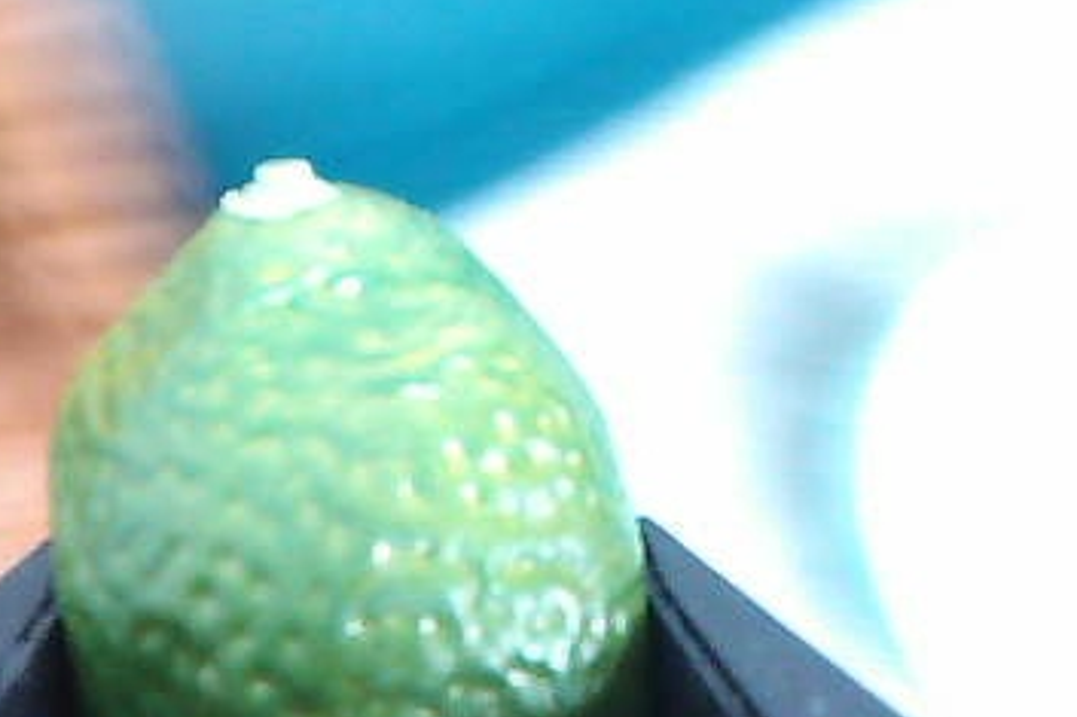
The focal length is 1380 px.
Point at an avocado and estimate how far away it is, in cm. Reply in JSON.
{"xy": [349, 572], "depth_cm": 9.7}
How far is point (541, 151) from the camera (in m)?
0.33
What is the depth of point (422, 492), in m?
0.10
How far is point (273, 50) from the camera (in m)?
0.32
